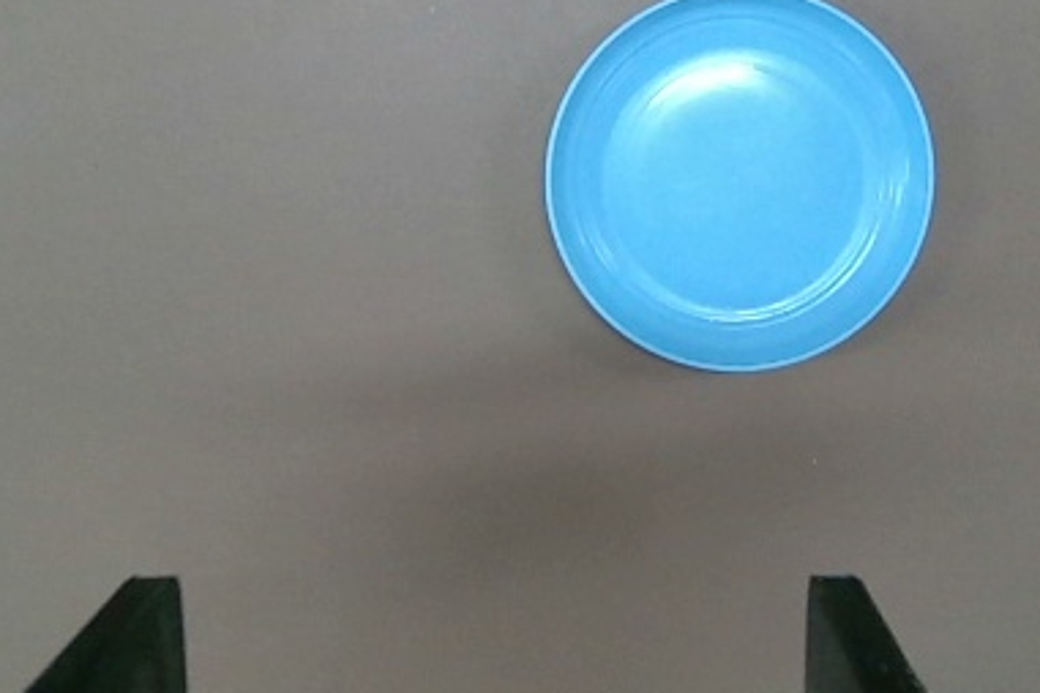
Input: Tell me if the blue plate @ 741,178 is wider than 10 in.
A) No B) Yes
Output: A
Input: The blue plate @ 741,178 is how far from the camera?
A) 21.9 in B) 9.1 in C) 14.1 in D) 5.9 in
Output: A
